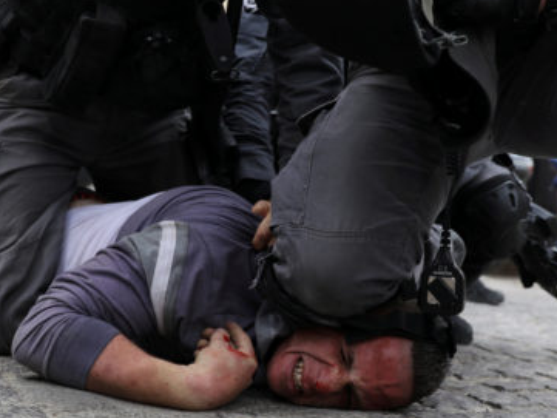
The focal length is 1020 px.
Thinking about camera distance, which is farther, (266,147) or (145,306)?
(266,147)

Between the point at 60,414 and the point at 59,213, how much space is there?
0.96 m

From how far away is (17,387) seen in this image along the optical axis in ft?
6.88

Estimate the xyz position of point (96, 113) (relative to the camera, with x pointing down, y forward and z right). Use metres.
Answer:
(-0.27, 2.85, -0.52)

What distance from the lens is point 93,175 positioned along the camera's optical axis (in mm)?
3039

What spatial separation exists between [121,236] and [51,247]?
0.23 meters

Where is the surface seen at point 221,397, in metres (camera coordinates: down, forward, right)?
(0.38, 2.06, -0.12)

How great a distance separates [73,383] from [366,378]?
0.62 m

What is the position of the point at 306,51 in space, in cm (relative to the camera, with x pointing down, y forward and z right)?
(-46, 302, 8)

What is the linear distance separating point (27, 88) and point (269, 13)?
2.36 feet

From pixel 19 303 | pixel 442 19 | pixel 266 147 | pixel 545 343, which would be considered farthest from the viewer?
pixel 545 343

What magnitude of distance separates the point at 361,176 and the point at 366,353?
38 centimetres

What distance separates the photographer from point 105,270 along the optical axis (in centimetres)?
227

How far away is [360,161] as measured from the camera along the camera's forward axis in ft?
7.29

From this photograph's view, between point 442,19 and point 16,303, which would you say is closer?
point 442,19

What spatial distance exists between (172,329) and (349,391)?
0.40 m

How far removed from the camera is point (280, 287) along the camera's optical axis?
222 cm

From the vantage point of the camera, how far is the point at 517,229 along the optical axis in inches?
118

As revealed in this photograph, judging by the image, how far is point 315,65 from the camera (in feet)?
9.89

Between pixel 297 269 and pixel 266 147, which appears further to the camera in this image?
pixel 266 147

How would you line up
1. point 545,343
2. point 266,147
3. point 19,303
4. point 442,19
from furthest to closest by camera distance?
point 545,343
point 266,147
point 19,303
point 442,19

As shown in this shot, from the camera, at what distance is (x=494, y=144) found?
94.9 inches

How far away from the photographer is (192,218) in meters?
2.43
